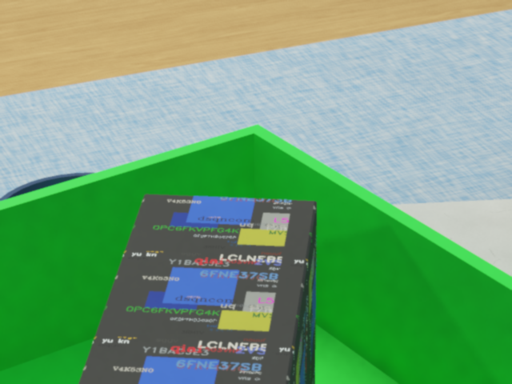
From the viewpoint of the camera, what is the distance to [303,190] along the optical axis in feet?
2.327

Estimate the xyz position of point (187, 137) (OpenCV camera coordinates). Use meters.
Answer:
(-0.036, -0.029, 0.907)

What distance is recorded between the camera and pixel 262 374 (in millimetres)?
528

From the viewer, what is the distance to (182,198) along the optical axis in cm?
63.2

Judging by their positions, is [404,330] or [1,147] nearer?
[404,330]

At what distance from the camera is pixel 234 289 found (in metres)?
0.574

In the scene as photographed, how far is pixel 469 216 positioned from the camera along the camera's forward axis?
821 millimetres

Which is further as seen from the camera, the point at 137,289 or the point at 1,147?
the point at 1,147

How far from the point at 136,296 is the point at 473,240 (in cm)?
27.0

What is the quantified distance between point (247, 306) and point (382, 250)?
12.2cm

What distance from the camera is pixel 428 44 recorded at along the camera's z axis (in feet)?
3.342

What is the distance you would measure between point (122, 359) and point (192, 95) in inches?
17.03

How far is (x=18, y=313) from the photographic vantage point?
27.29 inches

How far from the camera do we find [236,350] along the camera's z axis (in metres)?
0.540

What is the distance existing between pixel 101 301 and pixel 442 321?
14.9cm

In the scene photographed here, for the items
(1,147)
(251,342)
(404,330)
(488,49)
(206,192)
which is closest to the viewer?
(251,342)

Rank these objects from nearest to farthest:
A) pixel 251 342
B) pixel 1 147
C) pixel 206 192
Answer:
pixel 251 342, pixel 206 192, pixel 1 147

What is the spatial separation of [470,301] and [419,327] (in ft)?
0.122

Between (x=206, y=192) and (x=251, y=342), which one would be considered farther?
(x=206, y=192)

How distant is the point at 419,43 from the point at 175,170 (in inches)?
13.50

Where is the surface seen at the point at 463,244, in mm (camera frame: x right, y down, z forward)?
(96, 24, 797)

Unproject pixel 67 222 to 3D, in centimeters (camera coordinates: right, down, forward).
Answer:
(-7.5, 1.2, 69.1)

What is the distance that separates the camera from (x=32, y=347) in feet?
2.310
